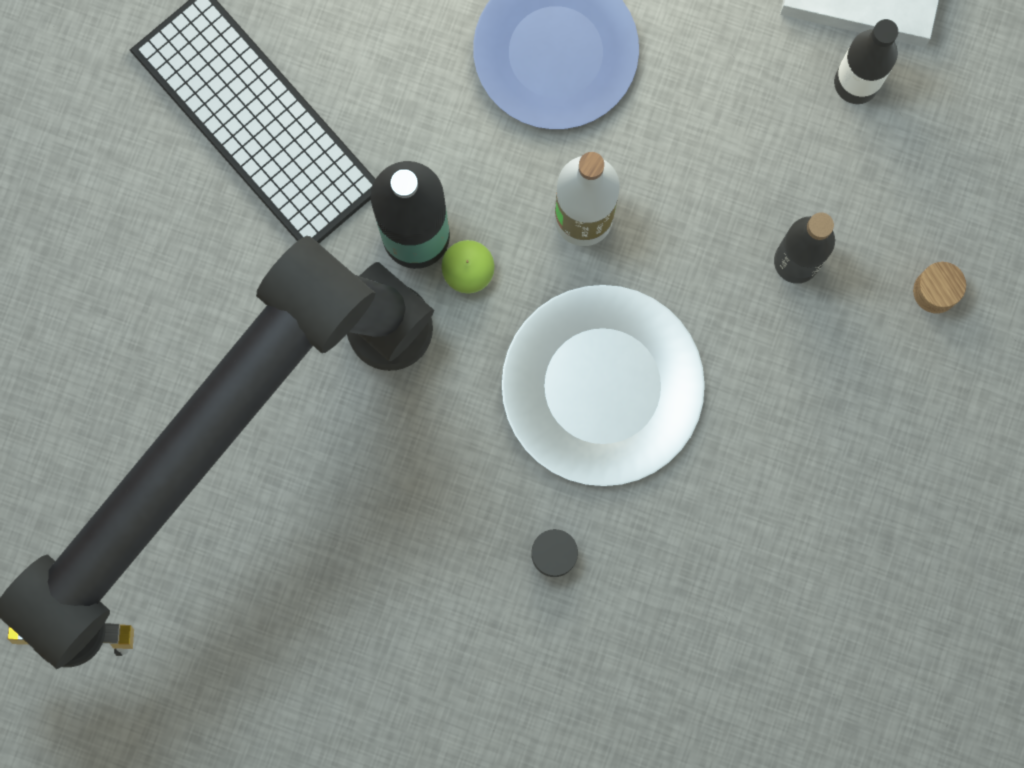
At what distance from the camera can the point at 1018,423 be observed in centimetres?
284.0

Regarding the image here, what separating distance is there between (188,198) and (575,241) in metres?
0.507

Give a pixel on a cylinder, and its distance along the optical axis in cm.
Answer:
(554,553), 277.8 cm

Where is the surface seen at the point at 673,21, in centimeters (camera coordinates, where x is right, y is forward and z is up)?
(21.3, 291.1, 47.7)

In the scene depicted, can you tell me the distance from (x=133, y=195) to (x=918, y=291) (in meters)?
1.022

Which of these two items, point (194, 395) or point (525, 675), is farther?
point (525, 675)

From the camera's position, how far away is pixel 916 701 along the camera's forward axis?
2.794 m

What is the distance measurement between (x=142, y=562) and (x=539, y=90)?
79.8cm

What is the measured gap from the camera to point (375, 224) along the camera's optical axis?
9.435ft

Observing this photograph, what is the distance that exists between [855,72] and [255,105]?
2.535 ft

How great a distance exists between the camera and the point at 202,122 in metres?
2.880

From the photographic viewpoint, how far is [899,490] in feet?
9.282

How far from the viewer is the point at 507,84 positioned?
2.890 metres

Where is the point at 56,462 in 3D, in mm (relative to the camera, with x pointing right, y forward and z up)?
(-584, 2836, -101)

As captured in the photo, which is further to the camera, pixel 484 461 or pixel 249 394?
pixel 484 461

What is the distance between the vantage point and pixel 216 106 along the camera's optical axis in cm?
287.9

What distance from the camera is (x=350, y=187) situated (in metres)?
2.868

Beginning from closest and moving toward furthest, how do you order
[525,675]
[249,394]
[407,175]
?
[249,394]
[407,175]
[525,675]
